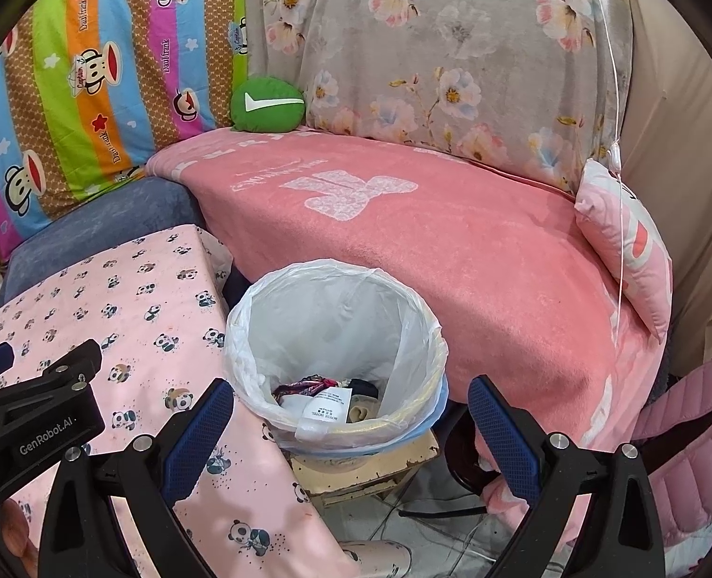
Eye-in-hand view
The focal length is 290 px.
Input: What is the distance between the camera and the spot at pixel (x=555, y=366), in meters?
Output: 0.295
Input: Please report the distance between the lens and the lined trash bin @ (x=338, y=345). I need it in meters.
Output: 0.493
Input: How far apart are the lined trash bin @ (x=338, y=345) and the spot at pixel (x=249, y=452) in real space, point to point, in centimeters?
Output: 28.4
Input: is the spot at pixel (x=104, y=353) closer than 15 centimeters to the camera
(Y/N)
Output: N.
